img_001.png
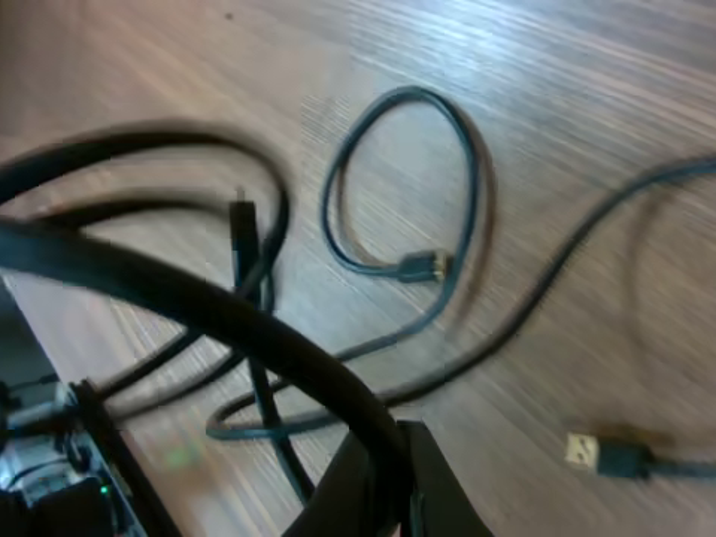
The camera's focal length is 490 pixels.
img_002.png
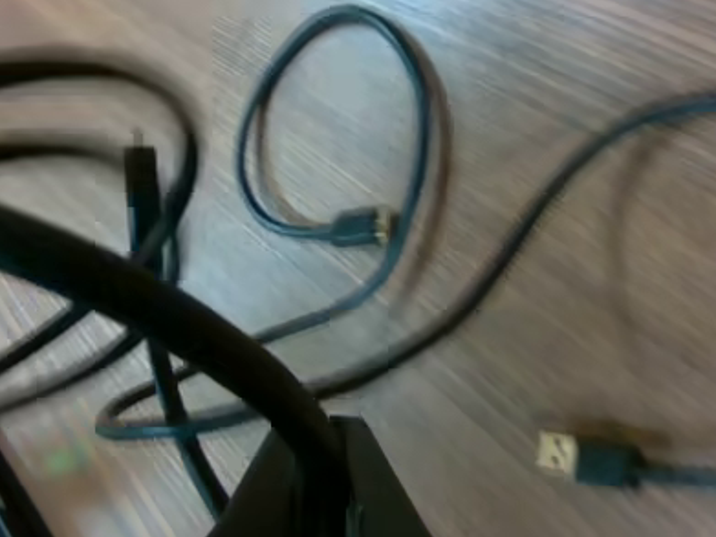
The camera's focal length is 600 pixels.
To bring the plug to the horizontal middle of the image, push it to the left.
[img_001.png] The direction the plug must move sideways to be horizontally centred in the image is left.
